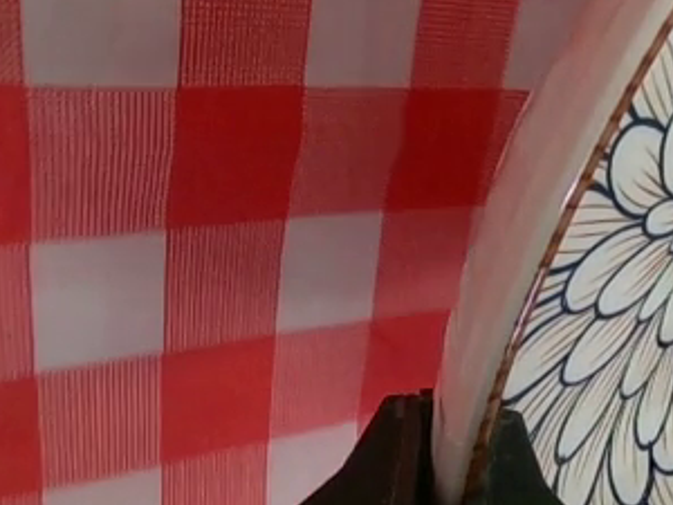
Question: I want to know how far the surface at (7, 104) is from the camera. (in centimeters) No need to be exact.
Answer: Its depth is about 18cm.

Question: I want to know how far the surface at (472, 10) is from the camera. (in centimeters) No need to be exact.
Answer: Its depth is about 21cm.

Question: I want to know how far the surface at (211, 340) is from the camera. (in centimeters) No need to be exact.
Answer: Its depth is about 22cm.

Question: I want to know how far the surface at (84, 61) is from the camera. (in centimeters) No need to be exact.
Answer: Its depth is about 18cm.

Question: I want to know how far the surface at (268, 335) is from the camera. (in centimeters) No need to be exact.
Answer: Its depth is about 23cm.

